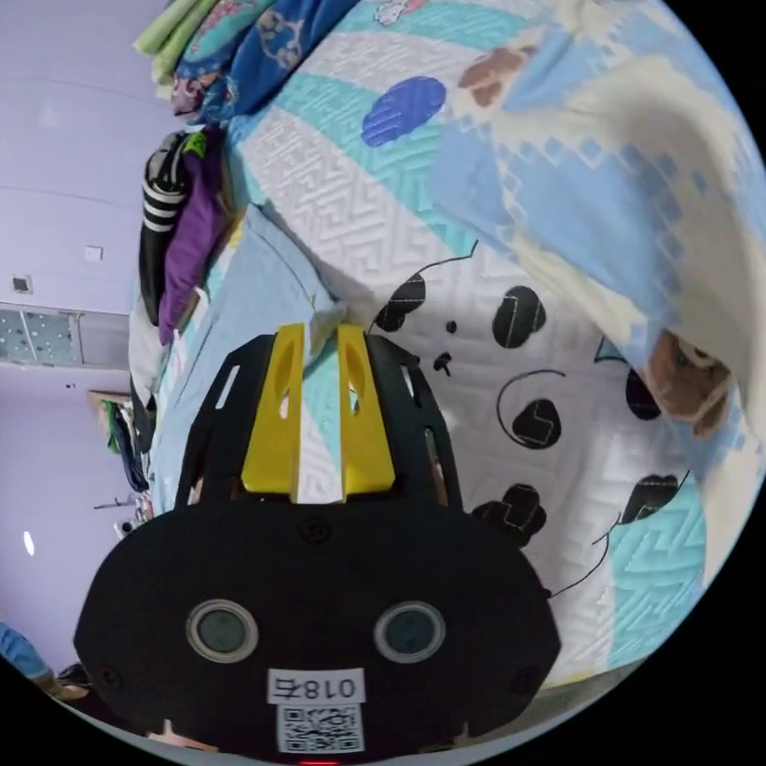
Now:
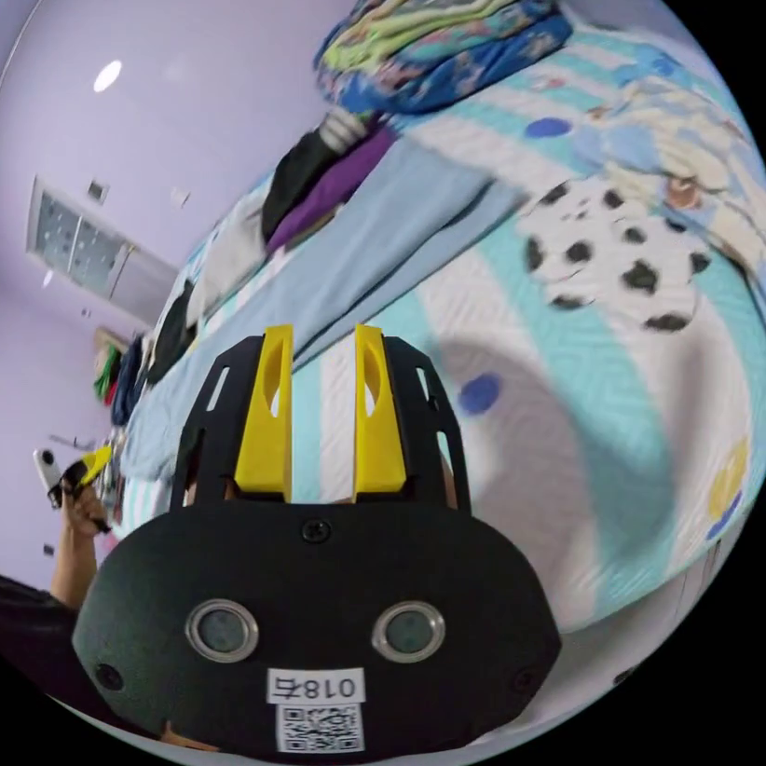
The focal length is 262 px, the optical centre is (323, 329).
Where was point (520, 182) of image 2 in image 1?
[352, 264]
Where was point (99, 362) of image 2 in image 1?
[102, 421]
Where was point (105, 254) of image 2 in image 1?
[59, 331]
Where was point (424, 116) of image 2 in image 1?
[256, 115]
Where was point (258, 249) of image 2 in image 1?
[156, 337]
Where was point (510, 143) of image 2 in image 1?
[344, 160]
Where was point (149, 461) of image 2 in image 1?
hidden
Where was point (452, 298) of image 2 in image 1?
hidden
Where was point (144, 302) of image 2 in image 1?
[115, 352]
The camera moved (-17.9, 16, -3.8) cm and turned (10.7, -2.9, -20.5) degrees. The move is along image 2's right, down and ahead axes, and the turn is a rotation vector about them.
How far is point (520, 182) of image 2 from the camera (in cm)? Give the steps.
Same point in image 1: (352, 264)
Lens distortion: too large to triangulate
Depth by eye ≈ 21.0 cm
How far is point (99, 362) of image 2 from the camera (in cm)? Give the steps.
Same point in image 1: (102, 421)
Lens distortion: too large to triangulate
Depth by eye ≈ 203.8 cm
